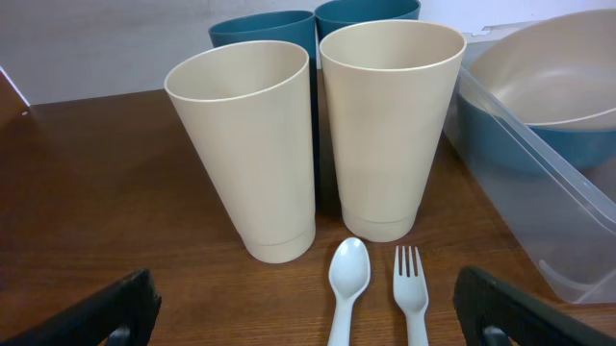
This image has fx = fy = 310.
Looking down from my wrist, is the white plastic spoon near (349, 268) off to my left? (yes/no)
no
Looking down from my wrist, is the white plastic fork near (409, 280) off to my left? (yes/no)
no
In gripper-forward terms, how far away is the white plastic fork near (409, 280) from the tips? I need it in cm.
11.4cm forward.
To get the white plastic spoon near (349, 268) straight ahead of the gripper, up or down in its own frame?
It's down in the gripper's frame.
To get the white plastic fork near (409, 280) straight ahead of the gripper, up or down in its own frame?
The gripper should go down.
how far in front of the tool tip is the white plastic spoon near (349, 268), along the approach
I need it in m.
Roughly 0.126m ahead of the tips.
